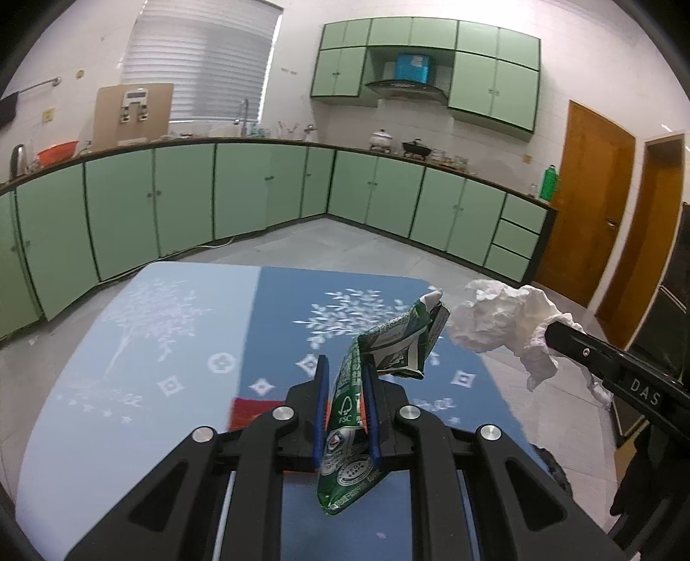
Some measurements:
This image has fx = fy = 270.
estimated 3D distance, the tissue at <500, 319> to the crushed green carton at <388, 345> (cm) = 9.5
camera-to-table at <181, 345> distance (cm) = 27.2
measured depth of the tissue at <500, 319> (cm) = 15.9
estimated depth of the crushed green carton at <388, 345> (cm) = 12.1
lens-to-point <550, 152> distance (cm) = 166.8
camera depth of point <128, 206> (cm) = 101.7
d_depth(point <463, 97>, point <173, 109>) (cm) = 32.2
